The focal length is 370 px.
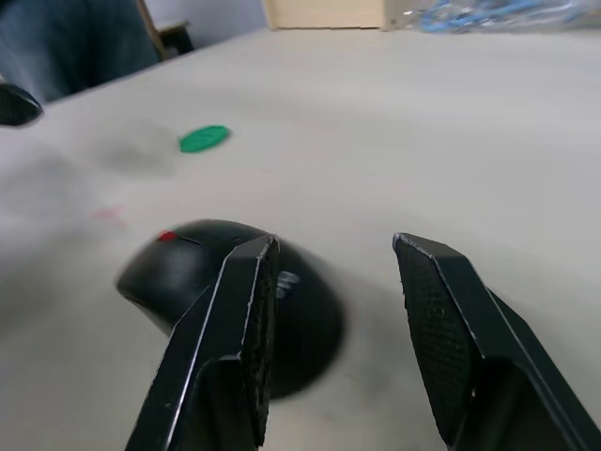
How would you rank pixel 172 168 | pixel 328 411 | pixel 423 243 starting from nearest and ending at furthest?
pixel 423 243 < pixel 328 411 < pixel 172 168

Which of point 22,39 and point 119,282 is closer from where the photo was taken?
point 119,282

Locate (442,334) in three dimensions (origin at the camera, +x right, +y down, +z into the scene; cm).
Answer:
(2.7, 2.1, 6.9)

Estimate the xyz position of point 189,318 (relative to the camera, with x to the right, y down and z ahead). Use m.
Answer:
(-0.020, 0.017, 0.065)

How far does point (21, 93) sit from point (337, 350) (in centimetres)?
27.0

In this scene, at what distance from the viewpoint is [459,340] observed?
2.45 inches

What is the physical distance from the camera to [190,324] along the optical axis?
6.4cm

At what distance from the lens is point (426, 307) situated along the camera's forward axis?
0.252 ft

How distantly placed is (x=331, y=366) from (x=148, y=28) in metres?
1.065

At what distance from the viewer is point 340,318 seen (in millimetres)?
150

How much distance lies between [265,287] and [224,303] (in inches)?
0.50

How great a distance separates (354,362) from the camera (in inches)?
5.31

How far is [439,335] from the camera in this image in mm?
69

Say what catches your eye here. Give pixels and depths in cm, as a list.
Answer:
- green disc (204, 138): 35.2 cm

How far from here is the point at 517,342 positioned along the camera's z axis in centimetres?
5.9

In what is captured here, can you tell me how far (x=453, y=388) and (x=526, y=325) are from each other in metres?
0.017

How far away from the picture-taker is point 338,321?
148mm

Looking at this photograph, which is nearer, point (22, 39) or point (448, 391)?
point (448, 391)
